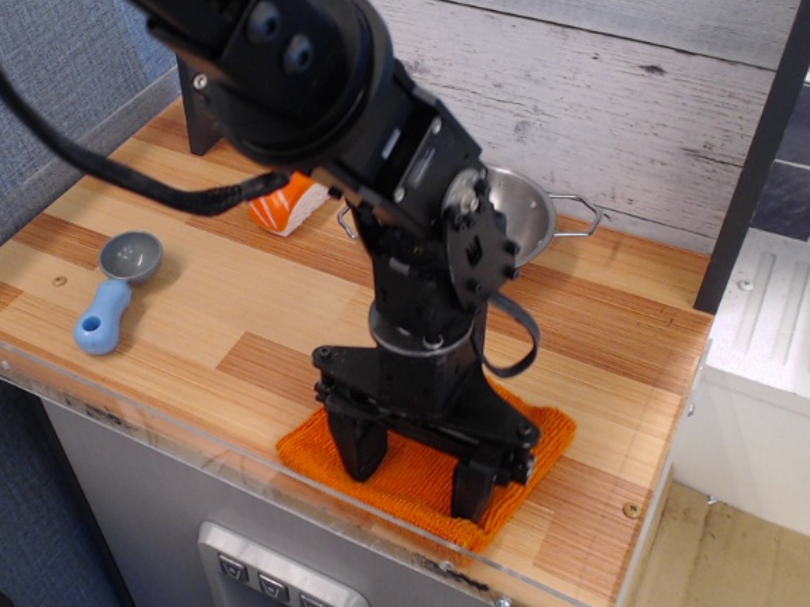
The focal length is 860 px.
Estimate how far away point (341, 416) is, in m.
0.373
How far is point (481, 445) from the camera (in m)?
0.350
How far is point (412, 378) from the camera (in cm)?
33.4
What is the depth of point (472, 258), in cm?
30.5
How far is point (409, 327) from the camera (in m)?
0.314
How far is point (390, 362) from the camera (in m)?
0.335
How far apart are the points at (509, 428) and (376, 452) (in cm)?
9.1
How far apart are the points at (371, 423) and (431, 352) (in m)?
0.094
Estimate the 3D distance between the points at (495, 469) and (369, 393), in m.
0.060
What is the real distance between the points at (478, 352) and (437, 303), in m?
0.069
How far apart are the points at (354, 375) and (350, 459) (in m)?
0.052
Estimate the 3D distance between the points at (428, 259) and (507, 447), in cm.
9.9
